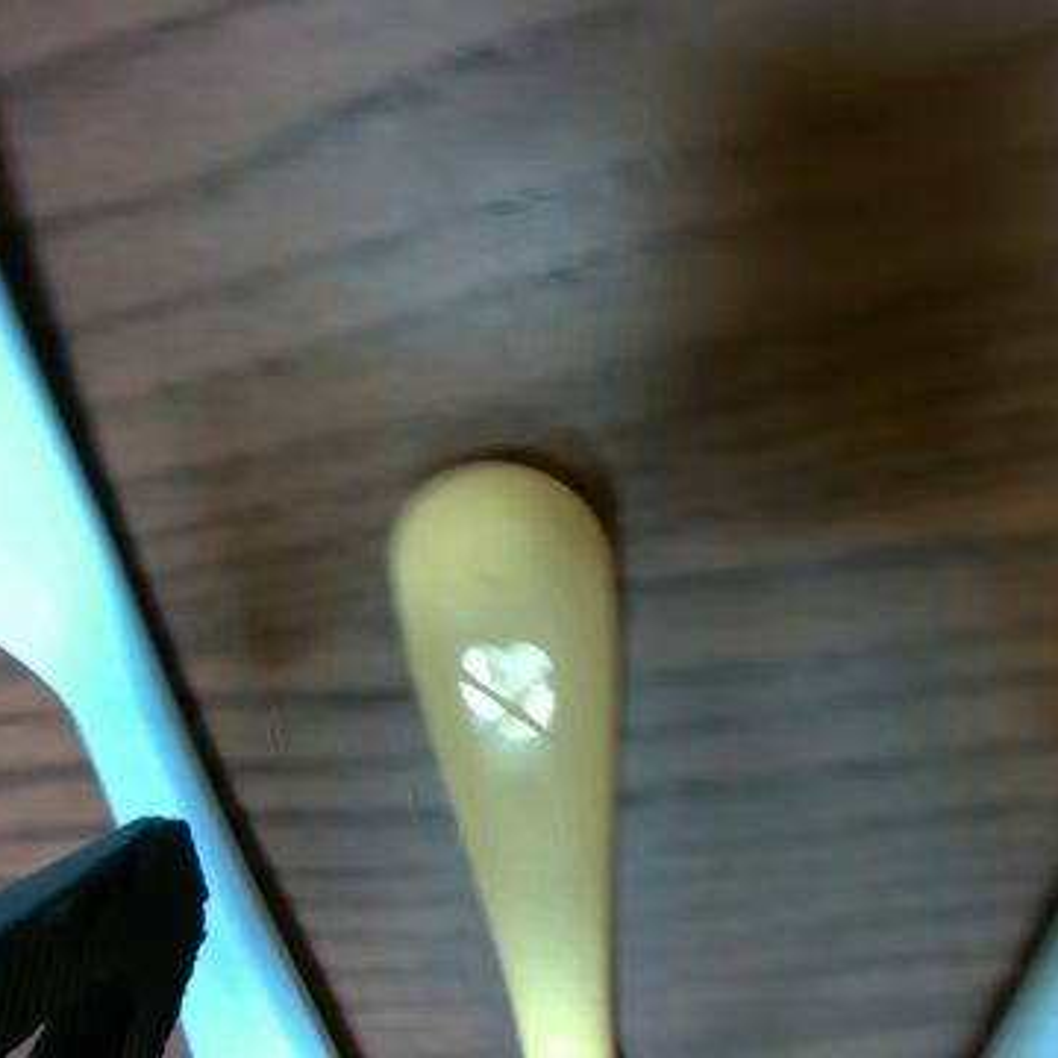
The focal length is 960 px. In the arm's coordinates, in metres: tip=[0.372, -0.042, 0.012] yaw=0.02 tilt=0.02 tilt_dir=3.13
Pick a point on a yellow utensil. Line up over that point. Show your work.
Yellow utensil: at (504, 568)
Where the gripper would land: (637, 750)
Gap right in the picture ~ -0.013 m
Gap up in the picture ~ 0.025 m
Picture right, in the arm's axes = (cos(yaw), sin(yaw)) = (cos(0.02), sin(0.02)) = (1.000, 0.020)
Picture up, in the arm's axes = (-sin(yaw), cos(yaw)) = (-0.020, 1.000)
Move = gap right * picture right + gap up * picture up = -0.013 * (1.000, 0.020) + 0.025 * (-0.020, 1.000) = (-0.013, 0.025) m
Target = tip + move = (0.372, -0.042) + (-0.013, 0.025) = (0.359, -0.017) m
Distance to move = sqrt((-0.013)**2 + 0.025**2) = 0.028 m
Lined up already (within 0.02 m)? 0.028 >= 0.02, so no
